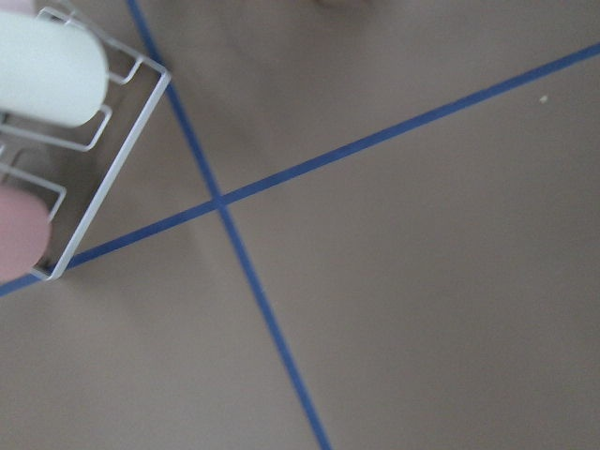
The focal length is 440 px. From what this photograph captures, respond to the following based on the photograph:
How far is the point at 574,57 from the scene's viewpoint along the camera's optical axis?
38.9 cm

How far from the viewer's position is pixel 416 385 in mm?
392

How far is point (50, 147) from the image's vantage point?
407 millimetres

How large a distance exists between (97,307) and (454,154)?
0.356 metres

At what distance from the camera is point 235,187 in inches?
15.77

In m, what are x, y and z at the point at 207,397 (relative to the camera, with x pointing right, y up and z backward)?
(-0.085, -0.155, -0.399)

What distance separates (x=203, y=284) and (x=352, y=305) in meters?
0.137

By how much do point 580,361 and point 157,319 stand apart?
0.383 metres

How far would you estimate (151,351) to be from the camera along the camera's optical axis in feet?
1.319

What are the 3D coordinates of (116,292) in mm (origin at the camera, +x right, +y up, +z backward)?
(-170, -61, -404)

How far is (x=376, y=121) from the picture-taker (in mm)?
396

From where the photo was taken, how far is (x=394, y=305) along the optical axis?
1.290 feet

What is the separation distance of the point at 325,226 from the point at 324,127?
0.090 meters

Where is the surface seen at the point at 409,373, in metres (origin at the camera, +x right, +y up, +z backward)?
(0.098, -0.131, -0.392)

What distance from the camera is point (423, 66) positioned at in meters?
0.394

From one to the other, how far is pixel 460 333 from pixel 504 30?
0.903ft

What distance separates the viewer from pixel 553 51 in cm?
38.9

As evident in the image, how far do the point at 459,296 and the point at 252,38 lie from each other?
0.987 feet
